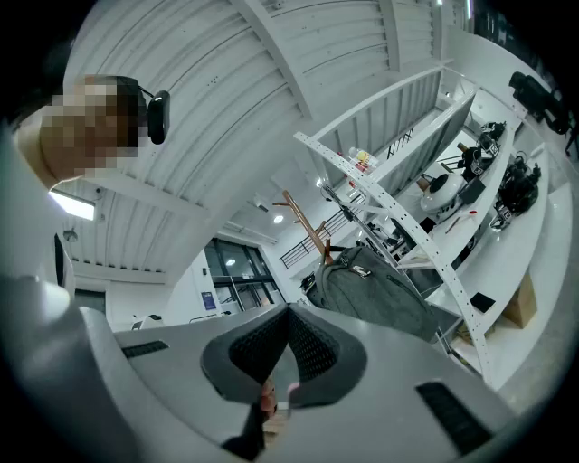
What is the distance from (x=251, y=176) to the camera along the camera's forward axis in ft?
5.875

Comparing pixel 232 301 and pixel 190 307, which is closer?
pixel 190 307

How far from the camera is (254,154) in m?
1.568

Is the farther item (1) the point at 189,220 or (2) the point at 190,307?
(2) the point at 190,307

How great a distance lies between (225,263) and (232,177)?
347.6cm

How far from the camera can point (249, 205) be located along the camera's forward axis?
500.3cm

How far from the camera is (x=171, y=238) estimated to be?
1718 mm

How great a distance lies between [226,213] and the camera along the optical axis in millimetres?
1913

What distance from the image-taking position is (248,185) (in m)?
1.847

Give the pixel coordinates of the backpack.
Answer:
[380,294]

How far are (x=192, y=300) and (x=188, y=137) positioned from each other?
2.915 meters

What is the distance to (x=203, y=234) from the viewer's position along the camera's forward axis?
190.3 centimetres

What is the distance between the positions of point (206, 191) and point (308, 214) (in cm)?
608.4

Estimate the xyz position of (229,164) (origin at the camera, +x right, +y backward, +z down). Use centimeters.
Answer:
(-73.1, -149.7, -83.9)

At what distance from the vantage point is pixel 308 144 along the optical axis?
72.3 centimetres

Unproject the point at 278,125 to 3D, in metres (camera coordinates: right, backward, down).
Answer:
(-0.131, -1.417, -1.314)

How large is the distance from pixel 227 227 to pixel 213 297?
266.9cm

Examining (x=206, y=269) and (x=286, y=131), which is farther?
(x=206, y=269)
